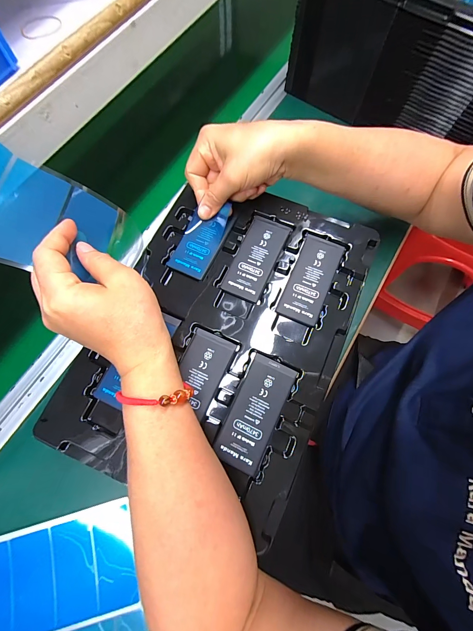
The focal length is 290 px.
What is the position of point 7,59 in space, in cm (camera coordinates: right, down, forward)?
(-16.7, -18.6, 21.3)

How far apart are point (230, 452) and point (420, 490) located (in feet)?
0.49

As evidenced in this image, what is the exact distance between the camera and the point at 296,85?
0.58 meters

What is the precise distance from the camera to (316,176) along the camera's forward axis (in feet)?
1.04

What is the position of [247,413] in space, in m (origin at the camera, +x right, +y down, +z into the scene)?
(0.010, 0.090, 0.265)

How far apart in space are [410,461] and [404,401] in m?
0.06

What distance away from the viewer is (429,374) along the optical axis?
0.27 metres

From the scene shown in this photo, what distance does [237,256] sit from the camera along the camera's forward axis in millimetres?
320

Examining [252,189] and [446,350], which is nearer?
[446,350]

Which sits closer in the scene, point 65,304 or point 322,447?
point 65,304

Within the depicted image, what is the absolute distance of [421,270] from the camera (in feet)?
3.65

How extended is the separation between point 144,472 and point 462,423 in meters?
0.23

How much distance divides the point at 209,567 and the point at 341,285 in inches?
10.26

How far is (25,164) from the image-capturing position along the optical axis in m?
0.24

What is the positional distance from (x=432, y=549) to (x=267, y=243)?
0.939 feet

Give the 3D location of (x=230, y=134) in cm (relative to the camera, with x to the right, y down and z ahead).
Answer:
(-0.6, -17.2, 28.1)

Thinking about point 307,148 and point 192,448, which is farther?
point 307,148

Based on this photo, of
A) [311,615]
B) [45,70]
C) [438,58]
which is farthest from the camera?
[438,58]

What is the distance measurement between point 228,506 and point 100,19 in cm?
40.5

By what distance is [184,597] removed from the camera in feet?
0.58

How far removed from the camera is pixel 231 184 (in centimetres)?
29.0

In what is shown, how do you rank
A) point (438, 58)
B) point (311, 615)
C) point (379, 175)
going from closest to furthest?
point (311, 615) → point (379, 175) → point (438, 58)

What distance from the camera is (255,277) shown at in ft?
1.02
